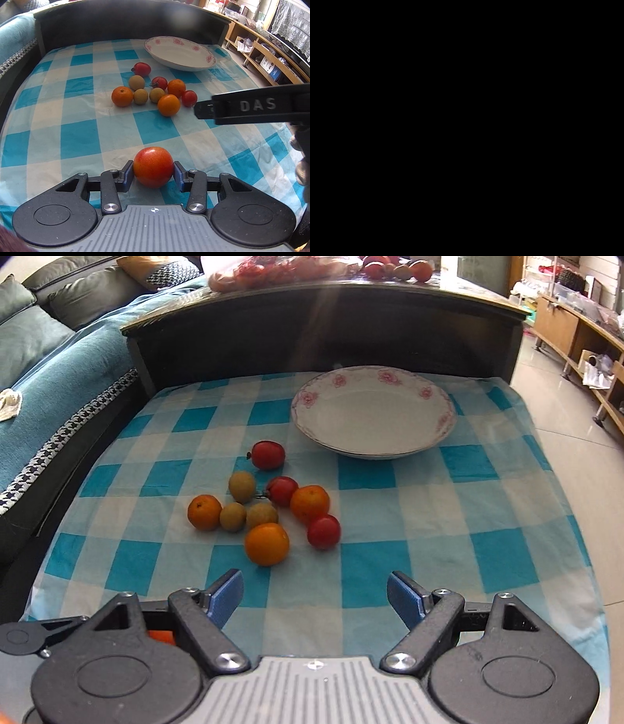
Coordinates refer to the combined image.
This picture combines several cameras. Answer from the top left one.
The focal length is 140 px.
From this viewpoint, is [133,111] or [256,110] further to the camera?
[133,111]

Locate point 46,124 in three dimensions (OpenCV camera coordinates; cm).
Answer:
(-16.5, -1.1, 17.6)

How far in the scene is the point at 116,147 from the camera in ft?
0.59

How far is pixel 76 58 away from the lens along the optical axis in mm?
290

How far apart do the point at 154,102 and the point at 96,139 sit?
10.9 cm

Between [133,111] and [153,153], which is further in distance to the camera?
[133,111]

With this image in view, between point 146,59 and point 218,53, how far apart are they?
27.3 centimetres

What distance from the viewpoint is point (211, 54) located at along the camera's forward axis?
0.33m

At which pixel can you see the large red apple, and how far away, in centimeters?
(153,167), 12.3 centimeters

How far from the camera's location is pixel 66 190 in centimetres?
7.7

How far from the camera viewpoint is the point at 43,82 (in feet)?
0.73

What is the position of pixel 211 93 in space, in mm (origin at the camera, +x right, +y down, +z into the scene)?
(118, -78, 279)

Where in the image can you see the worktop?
(58, 124)

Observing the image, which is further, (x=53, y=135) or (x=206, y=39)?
(x=206, y=39)

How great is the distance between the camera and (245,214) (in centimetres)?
4.8

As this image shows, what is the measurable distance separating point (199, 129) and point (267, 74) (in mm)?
1229

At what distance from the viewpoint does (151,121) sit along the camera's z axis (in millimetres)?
216

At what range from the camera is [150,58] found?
1.075 feet

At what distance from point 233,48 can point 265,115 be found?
1.84 meters
